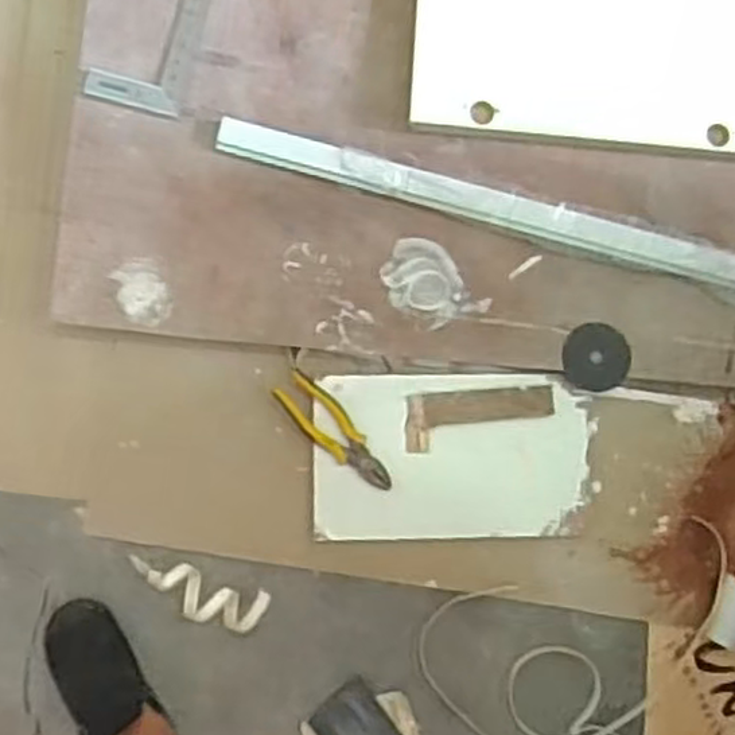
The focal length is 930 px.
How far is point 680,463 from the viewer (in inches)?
55.46

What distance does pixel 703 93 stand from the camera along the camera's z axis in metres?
1.358

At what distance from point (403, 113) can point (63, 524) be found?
0.747 meters

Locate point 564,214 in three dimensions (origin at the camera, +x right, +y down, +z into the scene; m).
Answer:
(0.281, -0.218, 1.338)

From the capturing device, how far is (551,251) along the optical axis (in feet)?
4.443

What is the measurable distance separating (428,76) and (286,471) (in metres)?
0.600

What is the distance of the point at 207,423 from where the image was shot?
1321mm

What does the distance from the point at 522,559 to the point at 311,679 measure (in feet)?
1.136

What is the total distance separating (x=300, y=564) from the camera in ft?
4.367

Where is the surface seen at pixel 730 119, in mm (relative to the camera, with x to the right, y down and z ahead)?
(524, -360, 1362)

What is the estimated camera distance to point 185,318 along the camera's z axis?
1303mm

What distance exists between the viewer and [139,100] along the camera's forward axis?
4.206 feet

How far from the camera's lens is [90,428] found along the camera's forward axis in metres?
1.312

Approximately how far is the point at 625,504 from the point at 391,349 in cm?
41.5

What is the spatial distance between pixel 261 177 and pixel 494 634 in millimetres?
726

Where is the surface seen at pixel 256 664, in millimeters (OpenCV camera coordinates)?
(-156, 417, 1314)

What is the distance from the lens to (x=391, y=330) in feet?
4.377

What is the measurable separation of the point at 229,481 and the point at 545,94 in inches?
27.95
